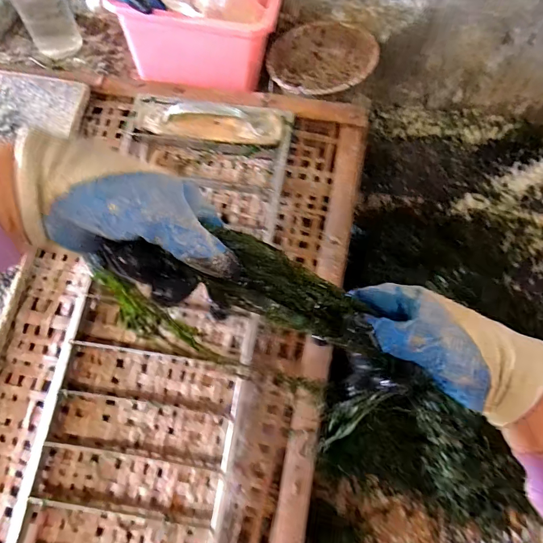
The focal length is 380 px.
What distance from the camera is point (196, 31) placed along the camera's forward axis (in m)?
0.627

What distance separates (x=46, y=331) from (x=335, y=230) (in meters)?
0.435

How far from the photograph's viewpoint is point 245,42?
0.621 meters

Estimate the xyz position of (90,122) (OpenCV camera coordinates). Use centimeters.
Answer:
(-29.7, -24.3, 62.4)

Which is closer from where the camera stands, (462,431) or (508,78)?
(462,431)

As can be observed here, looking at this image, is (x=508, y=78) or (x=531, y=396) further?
(x=508, y=78)

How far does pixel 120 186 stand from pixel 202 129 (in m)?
0.391

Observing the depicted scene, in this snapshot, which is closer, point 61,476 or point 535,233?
point 61,476

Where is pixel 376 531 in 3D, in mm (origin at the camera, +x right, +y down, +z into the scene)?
(144, 356, 523)

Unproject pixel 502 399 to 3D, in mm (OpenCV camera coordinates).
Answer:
(165, 91, 272)

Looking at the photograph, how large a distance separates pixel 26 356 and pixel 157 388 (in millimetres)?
197

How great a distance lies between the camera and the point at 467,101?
873mm

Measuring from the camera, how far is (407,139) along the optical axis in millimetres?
887

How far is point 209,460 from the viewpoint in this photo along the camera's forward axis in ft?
1.611

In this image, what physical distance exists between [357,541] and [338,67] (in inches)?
33.29

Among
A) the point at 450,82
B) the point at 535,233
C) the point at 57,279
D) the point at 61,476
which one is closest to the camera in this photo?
the point at 61,476

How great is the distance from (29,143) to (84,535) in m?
0.488

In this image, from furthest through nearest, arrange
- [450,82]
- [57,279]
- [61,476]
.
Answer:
[450,82] → [57,279] → [61,476]

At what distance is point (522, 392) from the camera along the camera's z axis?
0.858ft

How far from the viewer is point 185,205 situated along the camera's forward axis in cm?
24.1

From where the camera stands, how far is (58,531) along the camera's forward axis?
47.2 cm

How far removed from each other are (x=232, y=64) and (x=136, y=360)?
518 mm

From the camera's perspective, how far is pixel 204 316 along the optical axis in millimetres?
535
